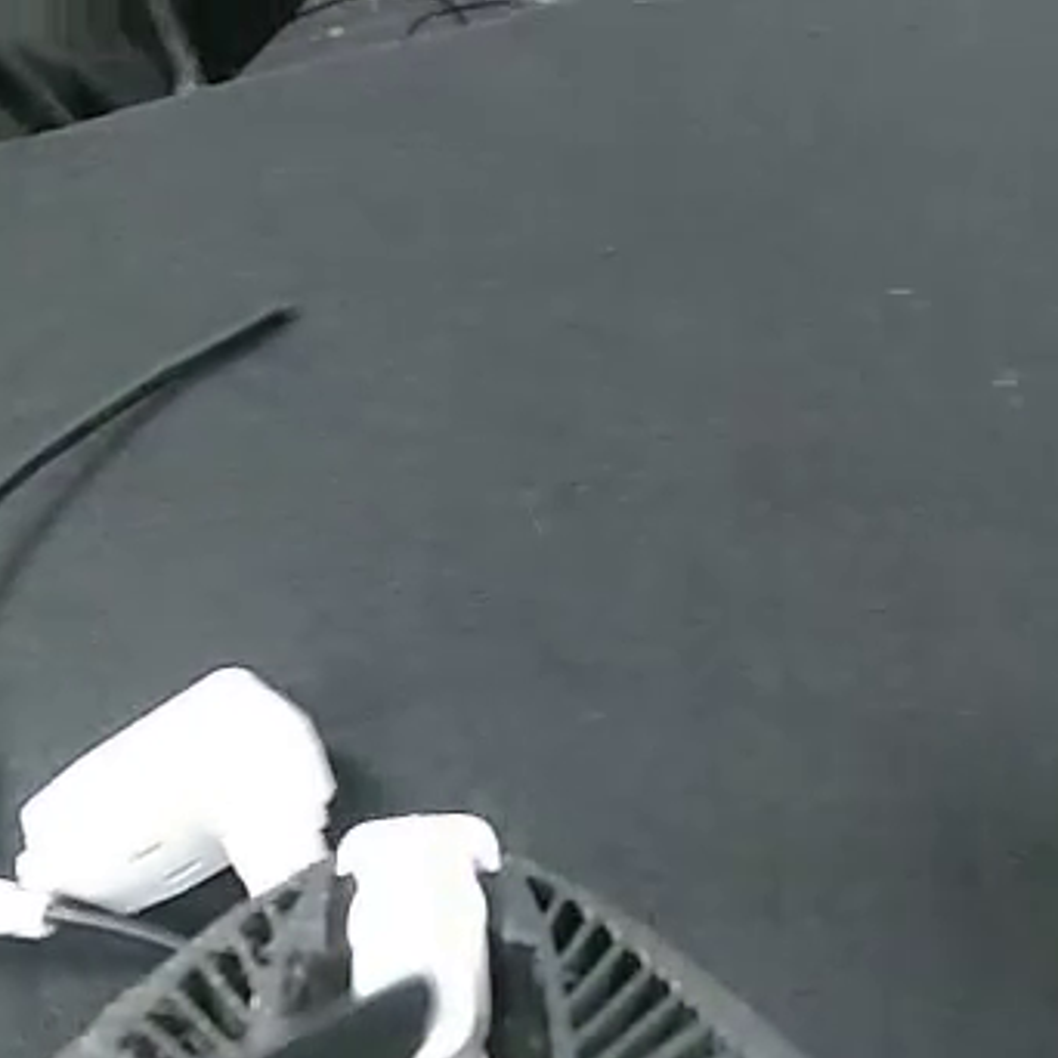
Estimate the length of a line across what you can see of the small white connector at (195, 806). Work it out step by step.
True size: about 5.6 cm
Opposite edges: (49, 893), (316, 736)
Size in pixels = sqrt((316 - 49)^2 + (893 - 736)^2) = 310 px
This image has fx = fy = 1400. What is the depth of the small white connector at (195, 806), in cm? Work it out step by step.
Distance from the camera = focal length * true size / size in pixels = 1400 * 5.6 / 310 = 25.3 cm
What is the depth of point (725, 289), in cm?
30.9
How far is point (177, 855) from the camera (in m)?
0.252
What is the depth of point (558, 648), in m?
0.272
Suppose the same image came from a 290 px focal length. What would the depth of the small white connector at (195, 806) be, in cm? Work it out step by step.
Distance from the camera = focal length * true size / size in pixels = 290 * 5.6 / 310 = 5.2 cm
